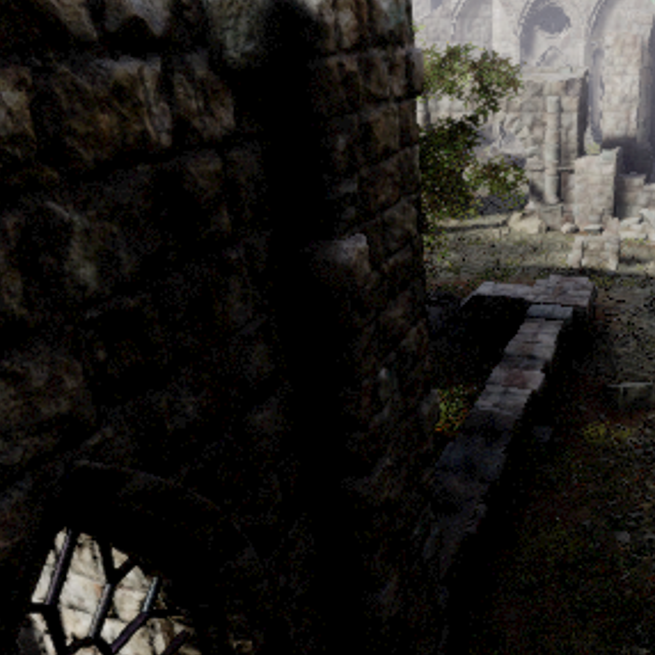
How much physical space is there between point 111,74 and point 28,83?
40 centimetres

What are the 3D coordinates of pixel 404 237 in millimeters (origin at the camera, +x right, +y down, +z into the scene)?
(560, -648, 5166)

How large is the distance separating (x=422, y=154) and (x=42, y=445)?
942 centimetres

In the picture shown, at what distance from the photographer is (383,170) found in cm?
474

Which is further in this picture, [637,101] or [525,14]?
[525,14]

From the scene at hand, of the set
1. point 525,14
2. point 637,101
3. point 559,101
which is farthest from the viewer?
point 525,14

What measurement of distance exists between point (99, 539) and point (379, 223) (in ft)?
7.82

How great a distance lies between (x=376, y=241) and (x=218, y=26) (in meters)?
1.67

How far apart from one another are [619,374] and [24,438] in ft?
41.5

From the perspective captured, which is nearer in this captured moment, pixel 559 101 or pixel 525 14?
pixel 559 101

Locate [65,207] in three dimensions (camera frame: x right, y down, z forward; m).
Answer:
(-0.96, -0.46, 3.01)

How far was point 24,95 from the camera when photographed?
2.81 m

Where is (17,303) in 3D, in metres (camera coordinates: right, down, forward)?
(-1.07, -0.09, 2.87)

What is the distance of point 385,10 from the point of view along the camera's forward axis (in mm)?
4529

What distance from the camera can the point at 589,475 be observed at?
10648 mm

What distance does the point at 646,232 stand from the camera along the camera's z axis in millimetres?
21648

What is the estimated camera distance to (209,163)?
3717 mm

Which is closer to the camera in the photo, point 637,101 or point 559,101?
point 559,101

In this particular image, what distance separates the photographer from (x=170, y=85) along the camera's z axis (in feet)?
11.3

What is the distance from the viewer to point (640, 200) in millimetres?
22330

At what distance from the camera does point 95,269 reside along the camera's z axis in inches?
125

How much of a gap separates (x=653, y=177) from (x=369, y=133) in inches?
1034

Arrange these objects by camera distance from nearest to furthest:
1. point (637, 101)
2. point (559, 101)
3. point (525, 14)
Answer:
1. point (559, 101)
2. point (637, 101)
3. point (525, 14)
